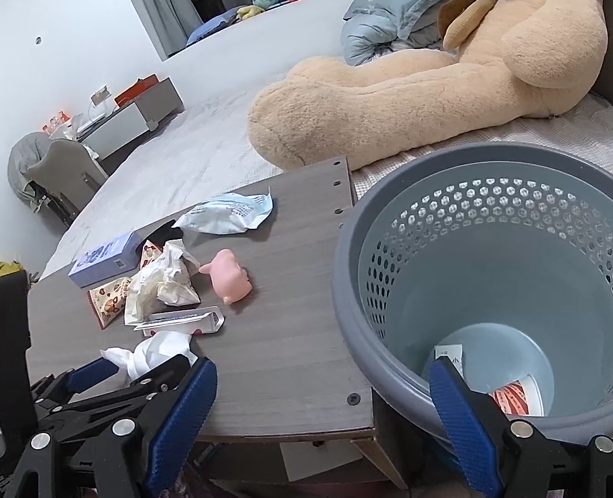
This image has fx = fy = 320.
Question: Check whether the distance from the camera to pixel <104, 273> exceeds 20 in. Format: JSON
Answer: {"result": false}

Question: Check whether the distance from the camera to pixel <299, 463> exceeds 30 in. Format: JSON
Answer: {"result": false}

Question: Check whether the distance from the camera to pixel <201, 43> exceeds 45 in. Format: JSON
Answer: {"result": true}

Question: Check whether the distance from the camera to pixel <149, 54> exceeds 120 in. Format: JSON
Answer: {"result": false}

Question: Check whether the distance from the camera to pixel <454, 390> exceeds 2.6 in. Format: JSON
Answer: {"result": true}

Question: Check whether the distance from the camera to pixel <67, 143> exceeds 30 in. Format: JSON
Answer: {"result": true}

